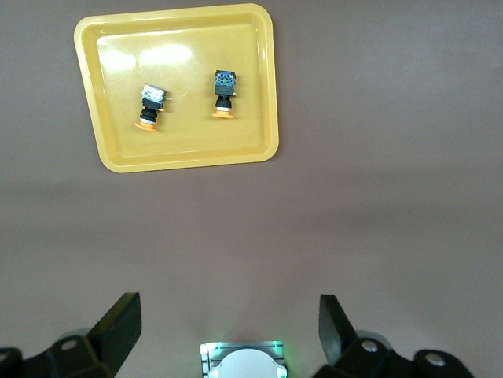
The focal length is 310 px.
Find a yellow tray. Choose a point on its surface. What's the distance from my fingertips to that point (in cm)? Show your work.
Where the fingertips would meet: pixel (233, 301), depth ≈ 16.4 cm
Yellow tray: pixel (171, 50), depth ≈ 54.1 cm
Ahead = object depth − fingertip depth = 54.1 − 16.4 = 37.7 cm
Right of the fingertips ≈ -13.6 cm
Down from the fingertips ≈ -30.9 cm
Straight-line distance = √(ahead² + right² + down²) = √(37.7² + (-13.6)² + (-30.9)²) = 50.6 cm
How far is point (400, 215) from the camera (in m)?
0.64
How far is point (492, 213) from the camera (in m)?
0.64
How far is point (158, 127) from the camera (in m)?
0.58
